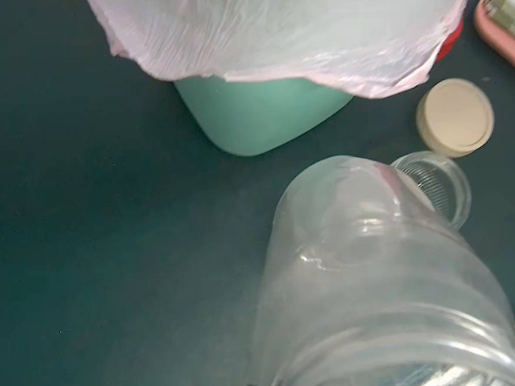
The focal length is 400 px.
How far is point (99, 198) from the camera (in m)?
0.38
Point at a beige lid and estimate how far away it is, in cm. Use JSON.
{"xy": [456, 112], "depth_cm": 43.3}
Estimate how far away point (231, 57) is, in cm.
20.0
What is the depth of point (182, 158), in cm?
40.1
